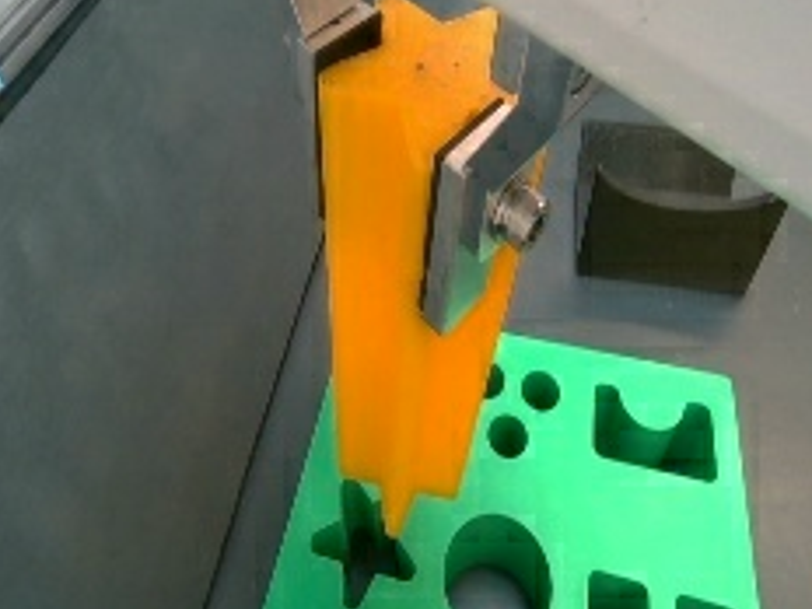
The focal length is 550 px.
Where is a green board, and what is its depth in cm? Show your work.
Position in the image: (607, 491)
Endpoints: (278, 565), (750, 565)
Apparent span = 750 - 278 = 472 px
True span ~ 23.3 cm
Depth = focal length * true span / apparent span = 550 * 23.3 / 472 = 27.2 cm
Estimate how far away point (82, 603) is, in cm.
28.5
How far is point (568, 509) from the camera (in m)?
0.29
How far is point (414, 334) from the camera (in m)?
0.16
